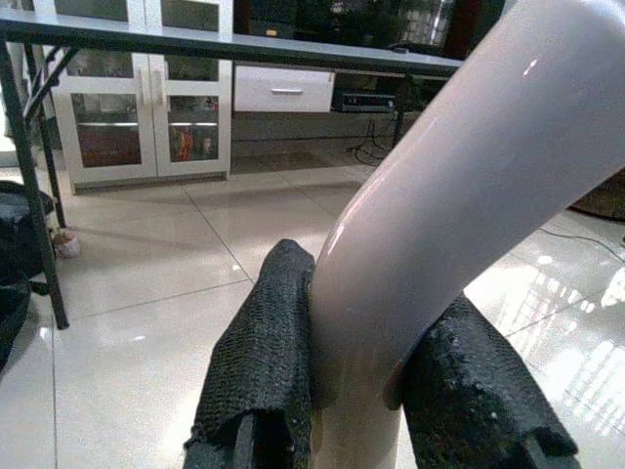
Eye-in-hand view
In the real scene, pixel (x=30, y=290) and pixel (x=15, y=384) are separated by 21 centimetres, point to point.
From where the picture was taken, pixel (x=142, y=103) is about 145 centimetres away.
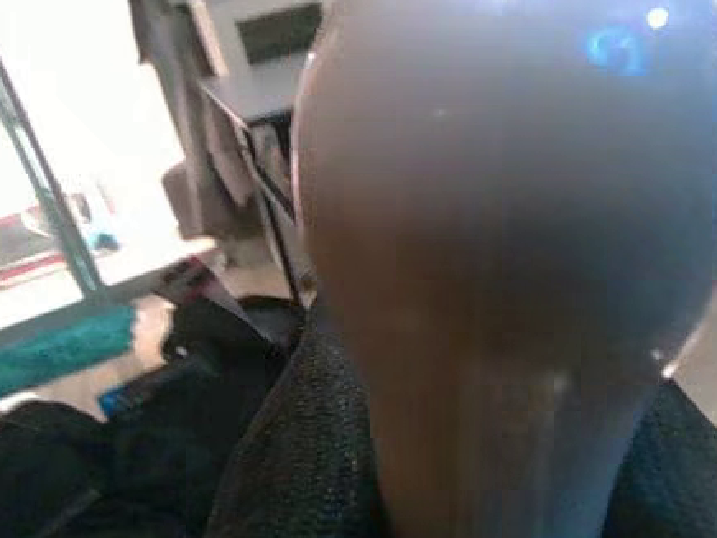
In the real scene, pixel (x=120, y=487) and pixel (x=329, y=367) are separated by 86 centimetres, point to point.
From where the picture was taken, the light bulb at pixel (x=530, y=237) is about 6 centimetres away.
